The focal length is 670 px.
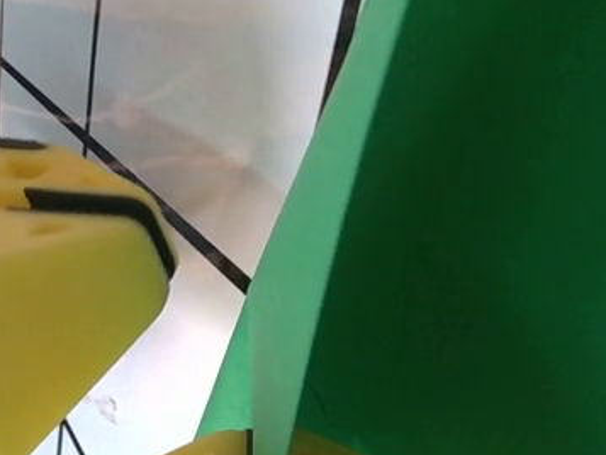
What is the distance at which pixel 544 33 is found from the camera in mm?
77

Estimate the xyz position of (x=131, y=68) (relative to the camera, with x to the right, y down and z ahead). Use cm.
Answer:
(-4.2, -3.9, 16.2)

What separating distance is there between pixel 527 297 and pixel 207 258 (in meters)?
0.074

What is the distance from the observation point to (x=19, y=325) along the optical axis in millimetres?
88

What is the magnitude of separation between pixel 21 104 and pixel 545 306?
0.213 metres

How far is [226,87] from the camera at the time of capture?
5.06 inches

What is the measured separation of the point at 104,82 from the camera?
0.176m

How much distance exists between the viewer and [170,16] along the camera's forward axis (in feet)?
0.473

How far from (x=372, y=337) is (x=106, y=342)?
0.127ft

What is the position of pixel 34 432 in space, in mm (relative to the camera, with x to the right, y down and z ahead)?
(-38, 29, 92)

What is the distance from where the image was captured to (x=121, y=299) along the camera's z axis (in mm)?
97

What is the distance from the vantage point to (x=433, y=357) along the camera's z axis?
0.091 meters

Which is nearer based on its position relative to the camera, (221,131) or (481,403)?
(481,403)

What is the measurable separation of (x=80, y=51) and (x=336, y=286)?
0.128 m

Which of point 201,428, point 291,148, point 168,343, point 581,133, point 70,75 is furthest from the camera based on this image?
point 70,75

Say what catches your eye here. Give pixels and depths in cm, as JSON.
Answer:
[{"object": "paper", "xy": [549, 182], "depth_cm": 7.9}]

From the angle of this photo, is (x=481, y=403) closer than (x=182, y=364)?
Yes

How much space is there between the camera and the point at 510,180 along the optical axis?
0.081 metres
